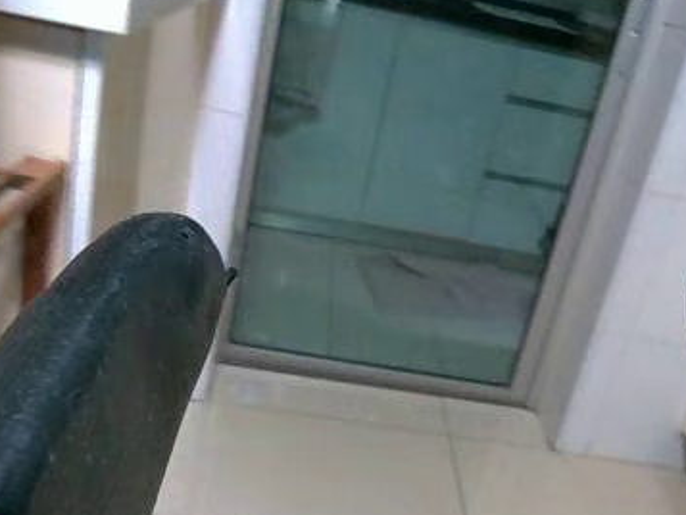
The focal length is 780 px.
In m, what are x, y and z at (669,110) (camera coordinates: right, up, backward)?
(0.464, 0.209, -1.060)

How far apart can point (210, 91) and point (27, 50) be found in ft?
1.503

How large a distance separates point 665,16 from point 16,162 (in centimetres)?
89.3

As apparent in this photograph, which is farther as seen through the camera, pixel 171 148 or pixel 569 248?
pixel 569 248

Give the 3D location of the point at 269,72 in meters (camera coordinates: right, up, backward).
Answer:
(-0.112, 0.286, -1.185)

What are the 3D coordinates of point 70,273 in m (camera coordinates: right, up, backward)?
(-0.027, -0.001, -0.081)

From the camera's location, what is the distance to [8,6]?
631 millimetres

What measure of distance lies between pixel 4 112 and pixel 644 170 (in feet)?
2.790

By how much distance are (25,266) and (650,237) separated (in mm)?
863

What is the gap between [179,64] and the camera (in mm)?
942

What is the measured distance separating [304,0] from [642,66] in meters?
0.524

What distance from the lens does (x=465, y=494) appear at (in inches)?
46.96

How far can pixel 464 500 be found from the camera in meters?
1.180

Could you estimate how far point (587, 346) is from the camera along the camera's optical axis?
1233 millimetres

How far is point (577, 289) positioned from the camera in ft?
4.186

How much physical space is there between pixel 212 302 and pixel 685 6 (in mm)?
1123

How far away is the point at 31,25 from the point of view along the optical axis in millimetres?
652

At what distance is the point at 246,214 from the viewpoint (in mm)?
1289

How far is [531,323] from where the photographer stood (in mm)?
1356
